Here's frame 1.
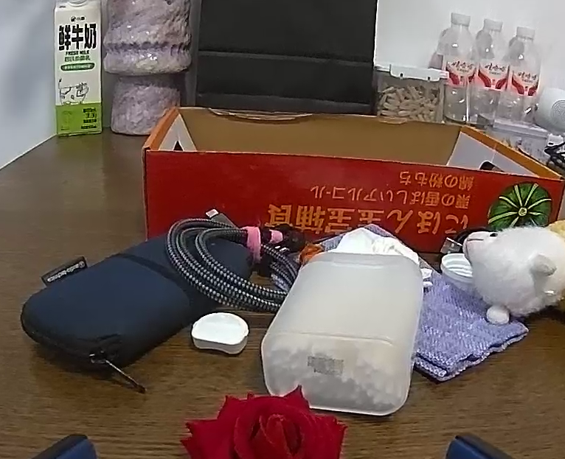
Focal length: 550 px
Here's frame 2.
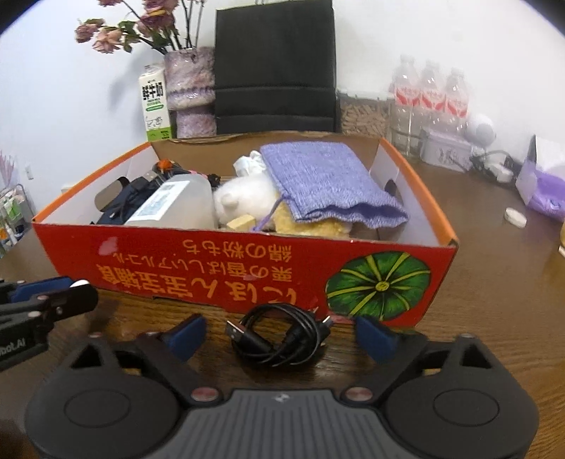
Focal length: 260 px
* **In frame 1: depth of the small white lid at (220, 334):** 28 cm.
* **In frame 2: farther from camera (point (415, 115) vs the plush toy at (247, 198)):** Point (415, 115).
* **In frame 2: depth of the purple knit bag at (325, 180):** 19 cm.
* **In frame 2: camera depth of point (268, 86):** 46 cm.
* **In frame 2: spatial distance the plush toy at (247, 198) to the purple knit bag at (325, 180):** 7 cm.
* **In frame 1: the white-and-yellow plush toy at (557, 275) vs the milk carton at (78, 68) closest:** The white-and-yellow plush toy.
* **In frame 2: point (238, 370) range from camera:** 14 cm.
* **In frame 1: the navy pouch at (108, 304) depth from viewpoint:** 26 cm.
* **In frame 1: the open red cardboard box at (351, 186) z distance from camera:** 38 cm.
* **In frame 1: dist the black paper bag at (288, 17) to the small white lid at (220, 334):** 61 cm.
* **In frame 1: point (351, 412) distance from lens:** 24 cm.
